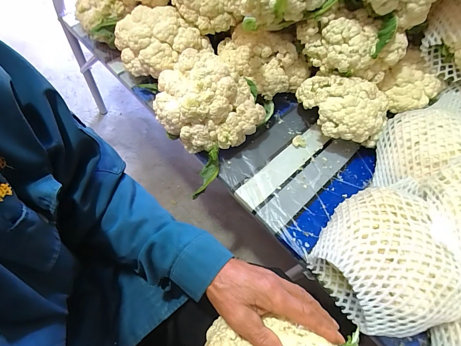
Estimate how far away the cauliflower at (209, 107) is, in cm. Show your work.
Endpoints: (167, 69), (239, 145)
Actual size ≈ 19.5 cm
Size in the image = √((239 - 167)² + (145 - 69)²) = 105 px
Focal length ≈ 270 px
Distance = focal length × actual size / size in the image = 270 × 19.5 / 105 = 50.1 cm
